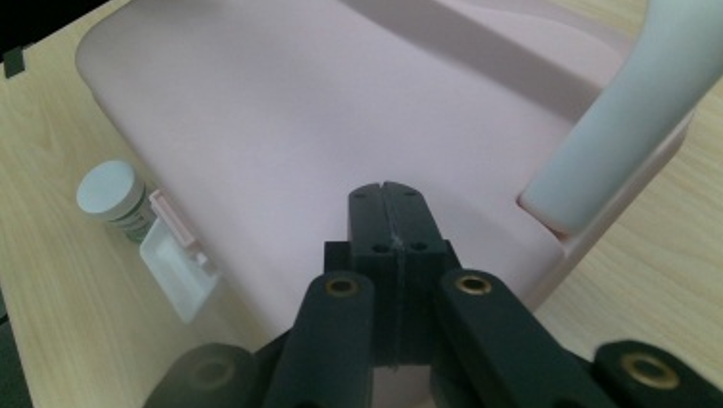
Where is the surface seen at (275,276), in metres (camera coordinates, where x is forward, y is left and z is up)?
(0.097, 0.020, -0.017)

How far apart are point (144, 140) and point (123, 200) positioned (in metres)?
0.15

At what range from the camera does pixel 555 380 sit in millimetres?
51

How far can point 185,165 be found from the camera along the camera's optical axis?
124mm

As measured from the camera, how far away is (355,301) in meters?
0.07

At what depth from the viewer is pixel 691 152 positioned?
0.28 meters

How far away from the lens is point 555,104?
118mm

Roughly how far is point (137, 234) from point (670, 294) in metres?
0.34

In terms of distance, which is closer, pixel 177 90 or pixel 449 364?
pixel 449 364

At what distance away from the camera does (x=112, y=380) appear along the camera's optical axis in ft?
0.85

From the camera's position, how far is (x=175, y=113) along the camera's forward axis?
141 mm

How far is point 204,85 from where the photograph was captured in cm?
14.9

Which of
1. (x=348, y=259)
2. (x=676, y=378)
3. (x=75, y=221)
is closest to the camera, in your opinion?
(x=676, y=378)

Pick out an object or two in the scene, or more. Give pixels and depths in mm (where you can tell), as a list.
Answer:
- latch [177, 272]
- pink lid [256, 110]: 136 mm

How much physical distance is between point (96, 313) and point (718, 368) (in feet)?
1.22

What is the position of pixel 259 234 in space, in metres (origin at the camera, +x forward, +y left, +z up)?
(0.103, 0.025, -0.008)

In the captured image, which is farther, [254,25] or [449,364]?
[254,25]
